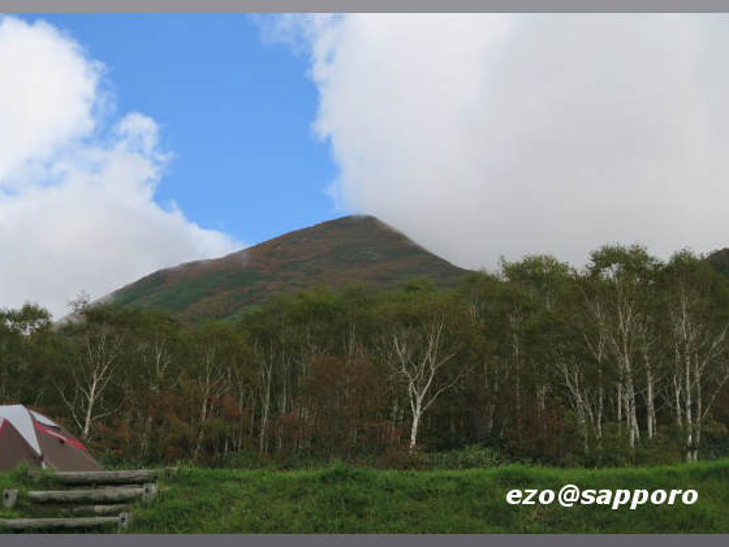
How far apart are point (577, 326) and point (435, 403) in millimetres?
12418

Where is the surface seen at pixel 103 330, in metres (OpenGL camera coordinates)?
(-19.51, -4.25, -44.77)

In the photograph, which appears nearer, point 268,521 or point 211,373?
point 268,521

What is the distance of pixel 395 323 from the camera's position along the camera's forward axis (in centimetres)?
3932

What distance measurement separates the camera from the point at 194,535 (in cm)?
826

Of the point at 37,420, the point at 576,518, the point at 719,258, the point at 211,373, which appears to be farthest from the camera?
the point at 719,258

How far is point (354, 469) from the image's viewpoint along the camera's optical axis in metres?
10.2

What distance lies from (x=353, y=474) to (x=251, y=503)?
1.72 metres

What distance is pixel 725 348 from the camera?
136 ft

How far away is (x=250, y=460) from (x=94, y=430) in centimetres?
1474

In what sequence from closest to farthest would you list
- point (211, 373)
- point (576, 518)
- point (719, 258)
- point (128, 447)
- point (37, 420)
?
point (576, 518)
point (37, 420)
point (128, 447)
point (211, 373)
point (719, 258)

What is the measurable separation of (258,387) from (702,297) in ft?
111

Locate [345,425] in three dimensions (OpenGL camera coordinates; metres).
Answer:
(-1.10, -8.90, -34.89)

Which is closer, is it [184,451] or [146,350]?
[184,451]

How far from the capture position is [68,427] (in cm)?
4444

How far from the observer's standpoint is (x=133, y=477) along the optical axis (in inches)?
400

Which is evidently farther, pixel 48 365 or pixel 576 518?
pixel 48 365

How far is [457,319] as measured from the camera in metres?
37.9

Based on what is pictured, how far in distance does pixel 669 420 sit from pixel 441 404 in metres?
16.7

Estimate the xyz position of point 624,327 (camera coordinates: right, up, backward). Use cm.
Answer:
(1345, -280, -3058)

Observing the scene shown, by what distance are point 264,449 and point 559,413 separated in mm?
21910

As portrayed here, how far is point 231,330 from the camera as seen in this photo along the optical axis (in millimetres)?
46446

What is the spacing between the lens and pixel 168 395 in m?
39.0
